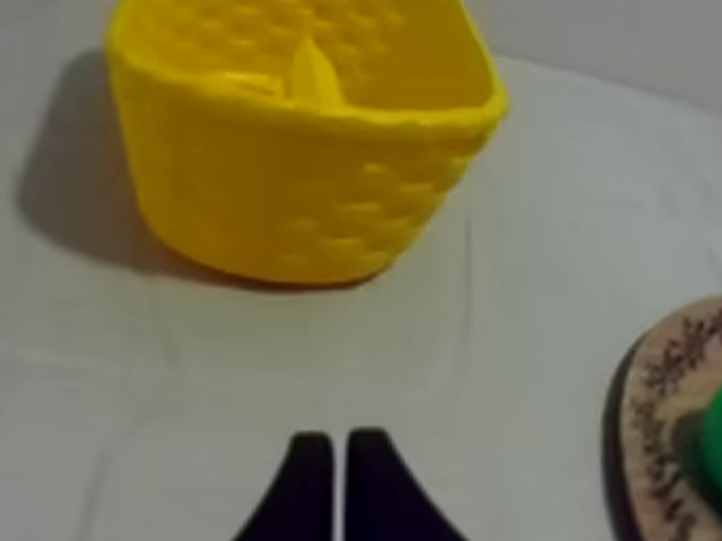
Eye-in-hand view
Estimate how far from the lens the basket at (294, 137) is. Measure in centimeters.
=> ~34.9cm
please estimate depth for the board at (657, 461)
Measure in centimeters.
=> ~38.0cm
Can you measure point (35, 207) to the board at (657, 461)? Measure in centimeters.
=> ~35.6cm
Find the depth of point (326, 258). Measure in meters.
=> ~0.416m
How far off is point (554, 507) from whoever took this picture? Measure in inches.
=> ~13.9in
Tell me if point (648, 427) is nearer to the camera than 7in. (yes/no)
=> No
